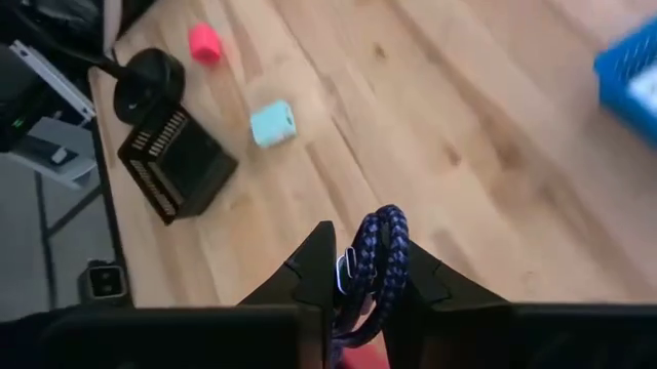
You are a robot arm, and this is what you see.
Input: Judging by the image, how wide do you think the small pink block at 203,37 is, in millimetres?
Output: 40 millimetres
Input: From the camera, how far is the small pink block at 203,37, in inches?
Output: 17.6 inches
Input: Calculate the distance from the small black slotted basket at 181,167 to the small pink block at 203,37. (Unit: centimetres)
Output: 17.8 centimetres
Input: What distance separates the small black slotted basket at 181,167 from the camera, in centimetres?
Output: 45.6 centimetres
